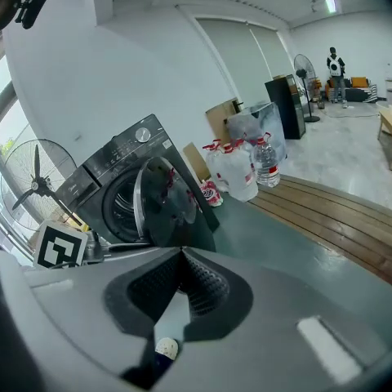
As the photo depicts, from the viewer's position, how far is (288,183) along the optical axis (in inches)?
43.56

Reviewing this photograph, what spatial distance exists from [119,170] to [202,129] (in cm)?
124.7

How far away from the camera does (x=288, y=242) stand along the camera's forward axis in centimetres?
65.3

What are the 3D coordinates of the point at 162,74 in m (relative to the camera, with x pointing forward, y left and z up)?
(0.963, 0.339, 1.322)

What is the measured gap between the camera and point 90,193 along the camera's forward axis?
43.5 cm

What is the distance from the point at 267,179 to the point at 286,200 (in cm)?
29.6

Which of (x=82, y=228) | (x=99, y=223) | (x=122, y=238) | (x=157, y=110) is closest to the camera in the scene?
(x=99, y=223)

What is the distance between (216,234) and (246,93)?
231.6 cm

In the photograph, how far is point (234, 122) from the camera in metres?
1.370

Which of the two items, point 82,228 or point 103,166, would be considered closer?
point 103,166

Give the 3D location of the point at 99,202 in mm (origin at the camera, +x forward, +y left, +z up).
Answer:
(476, 442, -34)

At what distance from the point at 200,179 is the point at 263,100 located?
2145mm

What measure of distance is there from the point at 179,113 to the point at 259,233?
1.396 meters

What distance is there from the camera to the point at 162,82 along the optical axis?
1.002m

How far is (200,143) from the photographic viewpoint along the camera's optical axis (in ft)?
4.811

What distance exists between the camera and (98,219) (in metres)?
0.497

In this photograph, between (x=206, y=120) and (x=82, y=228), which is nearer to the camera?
(x=82, y=228)

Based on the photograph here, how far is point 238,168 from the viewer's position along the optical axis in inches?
37.45

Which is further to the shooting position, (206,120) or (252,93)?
(252,93)

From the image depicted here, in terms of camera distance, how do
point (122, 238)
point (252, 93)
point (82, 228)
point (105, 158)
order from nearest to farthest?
point (105, 158)
point (122, 238)
point (82, 228)
point (252, 93)

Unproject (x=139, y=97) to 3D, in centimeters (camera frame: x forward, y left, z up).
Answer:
(96.2, 56.2, 100.6)

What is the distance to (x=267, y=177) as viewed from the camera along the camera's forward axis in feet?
3.719

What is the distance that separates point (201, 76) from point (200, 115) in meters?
0.535
